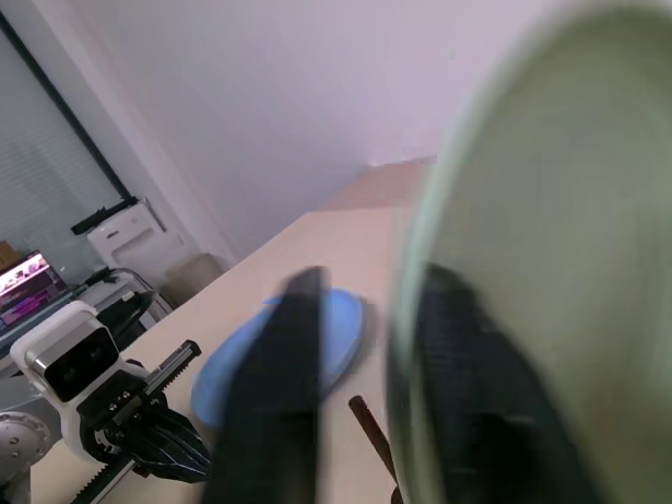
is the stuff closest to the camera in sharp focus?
no, it's blurry

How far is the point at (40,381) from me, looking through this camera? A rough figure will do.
The range from the camera to the point at (40,381) is 24 cm.

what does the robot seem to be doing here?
it seems to be gripping the rim of a pale green dish or bowl.

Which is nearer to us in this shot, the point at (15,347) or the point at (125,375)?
When the point at (15,347) and the point at (125,375) are compared by distance to the camera, the closer is the point at (15,347).

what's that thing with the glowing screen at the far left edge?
looks like a laptop

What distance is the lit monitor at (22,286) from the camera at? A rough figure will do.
Seen from the camera, the lit monitor at (22,286) lies at a depth of 142 cm.

